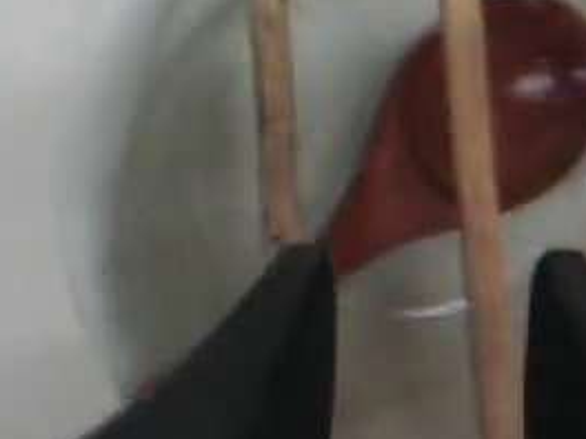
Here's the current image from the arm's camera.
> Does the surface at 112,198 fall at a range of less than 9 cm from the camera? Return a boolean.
false
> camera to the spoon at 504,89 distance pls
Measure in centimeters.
Somewhere near 21.1 cm.
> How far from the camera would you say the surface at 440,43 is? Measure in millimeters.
It's about 213 mm away.
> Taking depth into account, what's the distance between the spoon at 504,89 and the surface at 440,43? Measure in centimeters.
About 1.6 cm apart.
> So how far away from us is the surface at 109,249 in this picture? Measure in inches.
It's about 7.5 in away.
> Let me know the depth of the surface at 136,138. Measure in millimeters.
The depth is 198 mm.
